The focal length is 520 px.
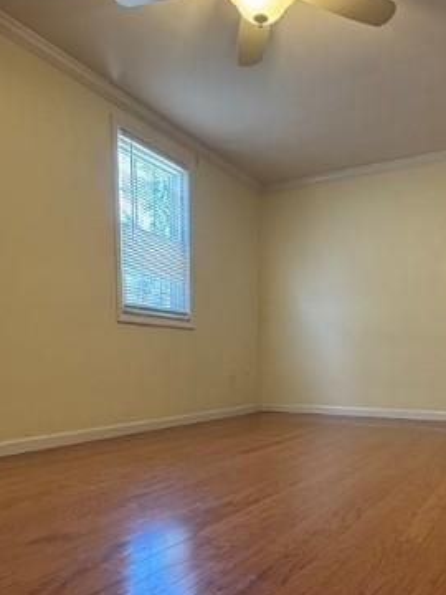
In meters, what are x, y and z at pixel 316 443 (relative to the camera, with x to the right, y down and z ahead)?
(0.57, 0.89, 2.99)

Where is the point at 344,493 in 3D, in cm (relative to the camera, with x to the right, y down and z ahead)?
(46, 74, 182)

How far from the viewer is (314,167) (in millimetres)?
4848

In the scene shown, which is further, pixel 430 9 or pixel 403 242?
pixel 403 242

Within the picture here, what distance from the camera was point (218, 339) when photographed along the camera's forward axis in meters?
4.50

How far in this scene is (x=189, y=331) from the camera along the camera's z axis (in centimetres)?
415

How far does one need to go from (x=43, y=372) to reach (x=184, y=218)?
5.89 feet

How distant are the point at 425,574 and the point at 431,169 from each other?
3994 millimetres

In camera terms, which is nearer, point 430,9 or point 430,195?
point 430,9

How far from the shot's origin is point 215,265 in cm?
456

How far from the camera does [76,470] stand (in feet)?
7.50

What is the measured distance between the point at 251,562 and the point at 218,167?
3.92 meters

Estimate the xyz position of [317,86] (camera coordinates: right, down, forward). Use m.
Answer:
(0.58, -1.19, 3.51)

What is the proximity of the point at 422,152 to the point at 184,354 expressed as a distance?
2489 mm

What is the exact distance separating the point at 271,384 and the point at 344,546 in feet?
12.2

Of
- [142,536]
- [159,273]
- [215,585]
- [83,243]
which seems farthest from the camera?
[159,273]

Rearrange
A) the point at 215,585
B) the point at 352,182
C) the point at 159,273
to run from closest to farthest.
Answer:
the point at 215,585 < the point at 159,273 < the point at 352,182

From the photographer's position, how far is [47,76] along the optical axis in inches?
127

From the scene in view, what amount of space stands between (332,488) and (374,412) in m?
2.74

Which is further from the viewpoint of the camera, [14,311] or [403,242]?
[403,242]

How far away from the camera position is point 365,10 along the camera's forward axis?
2.37m

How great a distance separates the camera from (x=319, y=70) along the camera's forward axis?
3.32m

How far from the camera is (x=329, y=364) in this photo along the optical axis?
4.74 m
